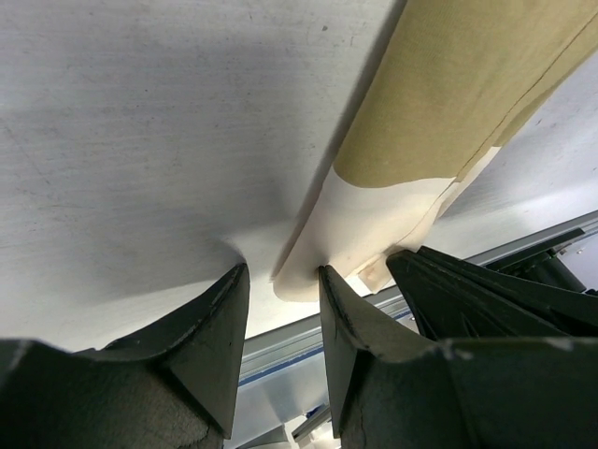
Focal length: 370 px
- Tell me how far into the scene the spot at <182, 302> sits, measured from the camera. Measure in millimetres.
= 150
- Which one is closer up, the spot at <158, 64> or the spot at <477, 170>?
= spot at <158, 64>
- Is it more than 100 millimetres from the camera to the spot at <157, 130>?
= No
- How far off is the spot at <477, 170> from the spot at <142, 229> (millimetres)?
= 134
- Where along the depth axis is the spot at <142, 229>, counting from the camera (millimetres)?
= 105
